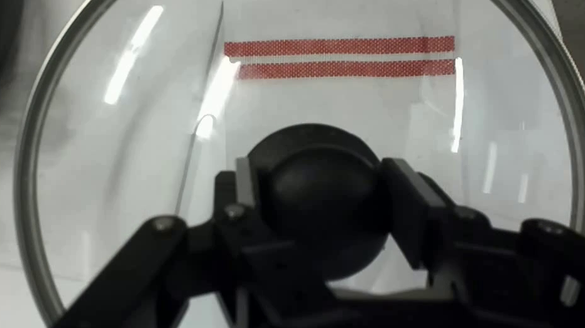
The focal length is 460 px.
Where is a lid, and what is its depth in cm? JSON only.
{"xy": [295, 16], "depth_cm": 29.2}
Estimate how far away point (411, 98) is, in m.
0.287
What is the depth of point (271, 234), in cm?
11.4
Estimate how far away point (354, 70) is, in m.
0.289
